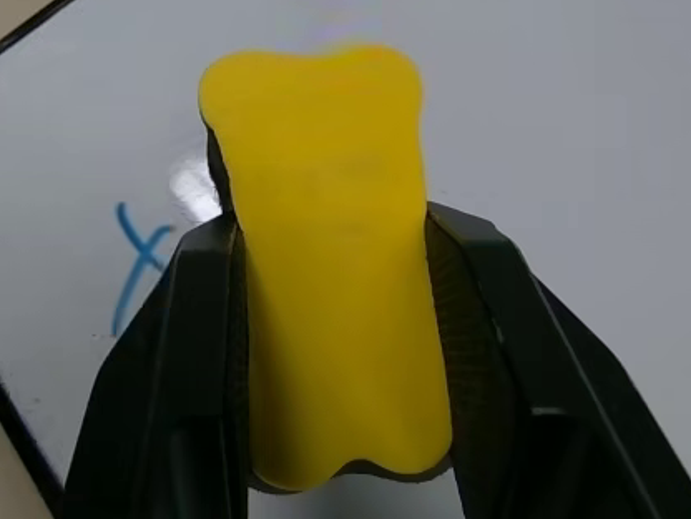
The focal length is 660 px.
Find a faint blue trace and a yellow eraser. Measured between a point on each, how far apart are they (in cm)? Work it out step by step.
Faint blue trace: pixel (145, 248), depth ≈ 16.1 cm
Yellow eraser: pixel (318, 132), depth ≈ 10.1 cm
Offset in the image plane ≈ 4.5 cm
Depth offset = 16.1 - 10.1 = 6.0 cm
Total distance = √(offset in the image plane² + depth offset²) = √(4.5² + 6.0²) = 7.5 cm
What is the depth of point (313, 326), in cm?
8.9
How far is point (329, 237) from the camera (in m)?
0.094
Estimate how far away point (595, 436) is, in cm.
5.9
